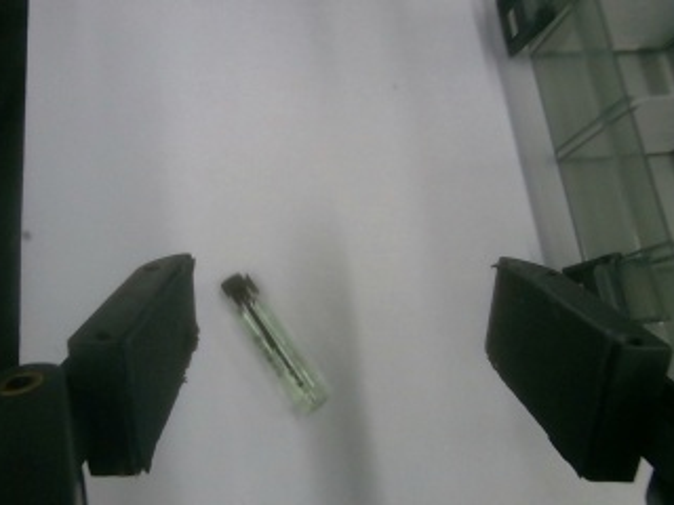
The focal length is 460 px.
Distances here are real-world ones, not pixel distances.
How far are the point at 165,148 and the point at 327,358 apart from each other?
0.100m

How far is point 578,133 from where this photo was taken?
177 mm

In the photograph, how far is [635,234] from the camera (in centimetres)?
15.2

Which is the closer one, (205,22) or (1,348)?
(1,348)

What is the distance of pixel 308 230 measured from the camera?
0.171 metres

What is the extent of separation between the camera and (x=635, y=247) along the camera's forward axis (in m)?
0.153

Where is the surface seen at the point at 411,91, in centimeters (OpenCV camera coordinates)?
(3.0, -6.6, 19.0)

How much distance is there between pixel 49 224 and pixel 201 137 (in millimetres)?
64

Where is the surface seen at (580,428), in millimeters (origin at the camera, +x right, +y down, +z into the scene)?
(38, 28, 75)

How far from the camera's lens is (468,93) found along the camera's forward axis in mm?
194

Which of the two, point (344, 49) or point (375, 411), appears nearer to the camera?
point (375, 411)

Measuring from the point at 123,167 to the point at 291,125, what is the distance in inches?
2.61

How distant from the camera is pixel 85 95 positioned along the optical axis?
17.0 centimetres

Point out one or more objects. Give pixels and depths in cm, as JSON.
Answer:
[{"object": "dark cap", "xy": [239, 287], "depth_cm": 16.0}]

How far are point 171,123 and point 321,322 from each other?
9.6 cm

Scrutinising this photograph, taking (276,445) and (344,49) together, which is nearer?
(276,445)

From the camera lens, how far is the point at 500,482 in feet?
0.529

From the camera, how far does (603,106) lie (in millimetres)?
161
